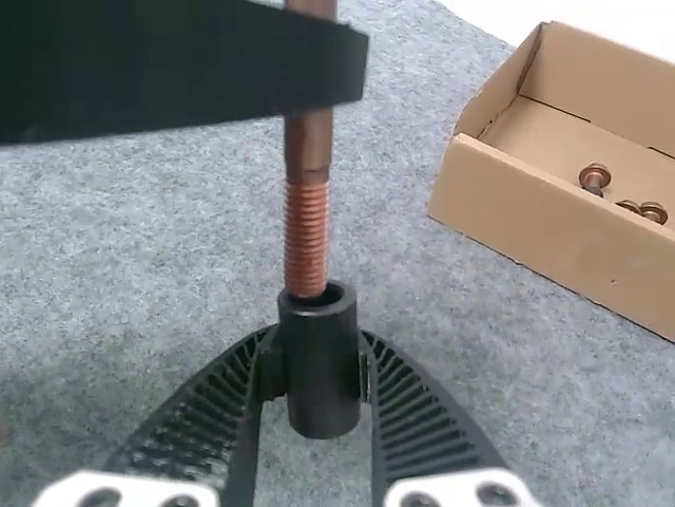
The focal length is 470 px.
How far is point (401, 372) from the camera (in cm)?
11.0
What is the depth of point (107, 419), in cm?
22.2
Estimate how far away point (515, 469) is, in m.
0.230
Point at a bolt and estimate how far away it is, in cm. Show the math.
Location: (594, 176)
Opposite edges: (581, 171), (608, 184)
Apparent size = sqrt((608 - 581)^2 + (184 - 171)^2) = 30 px
Physical size ≈ 2.1 cm
Depth = focal length * physical size / apparent size = 470 * 2.1 / 30 = 32.9 cm
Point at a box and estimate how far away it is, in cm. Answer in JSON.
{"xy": [577, 99], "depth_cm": 40.0}
